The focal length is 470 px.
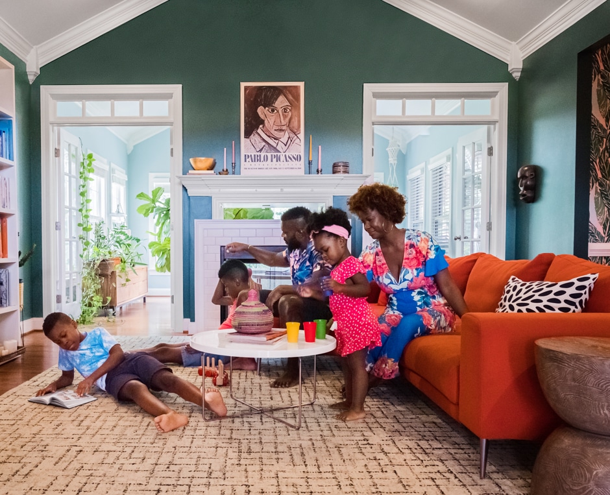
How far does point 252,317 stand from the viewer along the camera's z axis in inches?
82.9

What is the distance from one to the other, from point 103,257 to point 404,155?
5.41 meters

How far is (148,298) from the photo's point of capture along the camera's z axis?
763 cm

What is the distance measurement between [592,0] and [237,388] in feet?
12.1

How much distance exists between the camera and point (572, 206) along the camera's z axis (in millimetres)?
3646

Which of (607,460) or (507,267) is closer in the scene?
(607,460)

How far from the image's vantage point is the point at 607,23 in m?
3.28

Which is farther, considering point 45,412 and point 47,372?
point 47,372

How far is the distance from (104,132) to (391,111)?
4.66 metres

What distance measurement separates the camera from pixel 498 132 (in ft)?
15.0

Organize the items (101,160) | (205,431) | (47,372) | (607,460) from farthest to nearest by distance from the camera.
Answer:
(101,160), (47,372), (205,431), (607,460)

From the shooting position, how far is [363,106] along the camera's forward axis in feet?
14.8

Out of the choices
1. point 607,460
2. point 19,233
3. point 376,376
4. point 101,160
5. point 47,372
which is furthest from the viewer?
point 101,160

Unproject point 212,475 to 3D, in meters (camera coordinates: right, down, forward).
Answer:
(-0.32, 0.79, 1.62)

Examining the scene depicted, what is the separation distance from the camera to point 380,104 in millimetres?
7945

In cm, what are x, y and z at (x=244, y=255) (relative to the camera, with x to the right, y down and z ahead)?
(-55, 8, 432)

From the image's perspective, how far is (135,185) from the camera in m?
8.10

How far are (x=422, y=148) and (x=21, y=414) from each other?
21.4ft

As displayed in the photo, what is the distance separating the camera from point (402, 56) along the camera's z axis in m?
4.52

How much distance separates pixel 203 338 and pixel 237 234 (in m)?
2.30

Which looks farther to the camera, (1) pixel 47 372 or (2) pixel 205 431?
(1) pixel 47 372

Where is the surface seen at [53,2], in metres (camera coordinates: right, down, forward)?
(-2.14, -2.09, 4.00)

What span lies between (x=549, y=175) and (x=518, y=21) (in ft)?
4.58
